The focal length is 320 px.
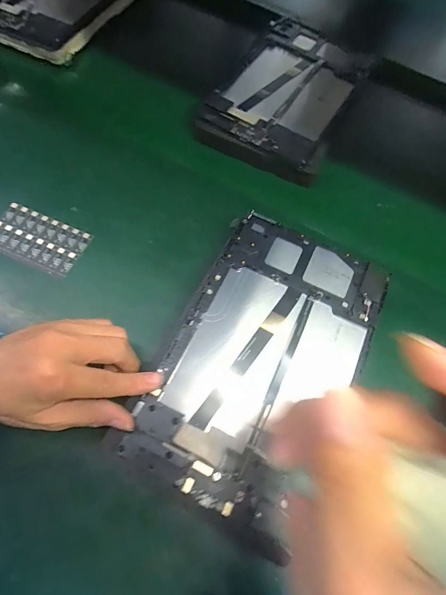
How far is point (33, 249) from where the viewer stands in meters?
0.318

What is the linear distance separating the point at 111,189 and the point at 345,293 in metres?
0.371

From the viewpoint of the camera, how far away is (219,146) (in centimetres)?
38.3

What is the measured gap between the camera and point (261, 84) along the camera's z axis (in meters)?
0.407

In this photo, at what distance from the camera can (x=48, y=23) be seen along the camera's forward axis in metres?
0.440

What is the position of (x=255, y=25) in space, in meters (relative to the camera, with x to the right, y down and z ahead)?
(0.059, -0.496, 0.592)

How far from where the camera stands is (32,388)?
0.662 feet

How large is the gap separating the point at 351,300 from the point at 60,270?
272mm

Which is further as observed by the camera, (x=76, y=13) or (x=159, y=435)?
(x=76, y=13)

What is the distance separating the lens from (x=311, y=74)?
0.426 m

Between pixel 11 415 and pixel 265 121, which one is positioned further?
pixel 265 121

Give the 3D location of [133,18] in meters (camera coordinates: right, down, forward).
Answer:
(-0.139, -0.432, 0.502)

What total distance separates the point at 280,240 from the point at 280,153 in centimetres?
12.5

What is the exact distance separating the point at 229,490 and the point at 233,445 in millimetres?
29

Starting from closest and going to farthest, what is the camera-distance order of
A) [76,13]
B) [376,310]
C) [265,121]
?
[376,310] < [265,121] < [76,13]

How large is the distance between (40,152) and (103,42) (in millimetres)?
209

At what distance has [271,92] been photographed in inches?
15.95

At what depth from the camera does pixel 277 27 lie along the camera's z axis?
45.1 cm

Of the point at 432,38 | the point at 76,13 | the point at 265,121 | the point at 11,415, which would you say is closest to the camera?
the point at 11,415

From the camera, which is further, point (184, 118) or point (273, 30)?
point (273, 30)

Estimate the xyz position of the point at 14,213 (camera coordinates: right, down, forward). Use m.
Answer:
(-0.213, -0.085, 0.331)

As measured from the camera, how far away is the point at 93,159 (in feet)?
1.473

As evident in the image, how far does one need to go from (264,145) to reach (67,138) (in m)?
0.260
